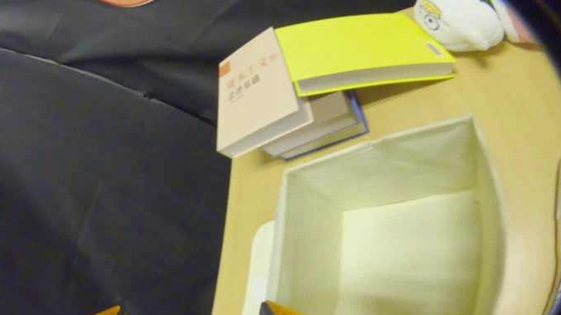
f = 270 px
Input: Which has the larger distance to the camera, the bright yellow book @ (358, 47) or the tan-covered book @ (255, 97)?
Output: the tan-covered book
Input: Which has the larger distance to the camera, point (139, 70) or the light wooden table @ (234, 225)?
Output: point (139, 70)
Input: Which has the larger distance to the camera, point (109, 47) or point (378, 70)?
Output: point (109, 47)
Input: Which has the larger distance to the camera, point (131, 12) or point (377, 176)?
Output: point (131, 12)
